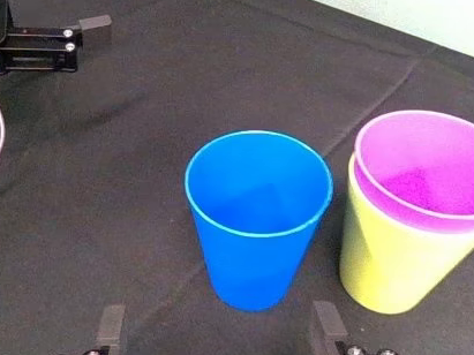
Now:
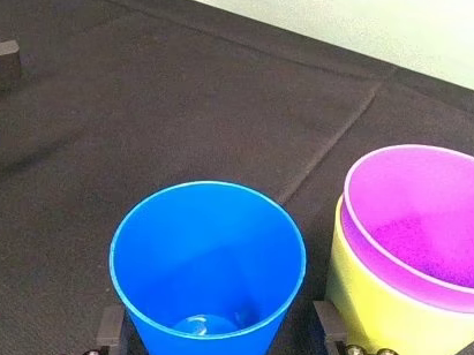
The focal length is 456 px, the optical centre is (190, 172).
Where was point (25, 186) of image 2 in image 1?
[103, 136]
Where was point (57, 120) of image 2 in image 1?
[127, 83]
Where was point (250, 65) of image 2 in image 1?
[299, 39]
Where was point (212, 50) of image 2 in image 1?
[265, 25]
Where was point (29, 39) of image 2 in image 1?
[100, 11]
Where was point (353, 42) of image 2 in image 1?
[402, 20]
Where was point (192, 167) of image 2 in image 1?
[242, 127]
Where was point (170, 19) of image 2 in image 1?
out of view
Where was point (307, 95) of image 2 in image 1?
[349, 68]
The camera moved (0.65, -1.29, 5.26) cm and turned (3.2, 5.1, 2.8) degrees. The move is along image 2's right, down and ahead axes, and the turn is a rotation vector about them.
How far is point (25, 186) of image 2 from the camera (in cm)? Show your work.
Match in image 1: (103, 136)
Lens distortion: small
Corrected for the turn = (103, 136) rotated by (-3.2, -5.1, -2.8) degrees = (59, 166)
Disparity in x = 59 - 25 = 34 px
Pixels from centre = 59 - 190 = -131 px
Depth = (focal length × move right - pixels from centre × move ahead) / disparity = (456 × 0.65 - (-131) × 5.26) / 34 = (296.4 - (-689.06)) / 34 = 985.46 / 34 = 29.0 cm
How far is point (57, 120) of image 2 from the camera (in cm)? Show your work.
Match in image 1: (127, 83)
Lens distortion: small
Corrected for the turn = (127, 83) rotated by (-3.2, -5.1, -2.8) degrees = (82, 112)
Disparity in x = 82 - 57 = 25 px
Pixels from centre = 82 - 190 = -108 px
Depth = (focal length × move right - pixels from centre × move ahead) / disparity = (456 × 0.65 - (-108) × 5.26) / 25 = (296.4 - (-568.08)) / 25 = 864.48 / 25 = 34.6 cm
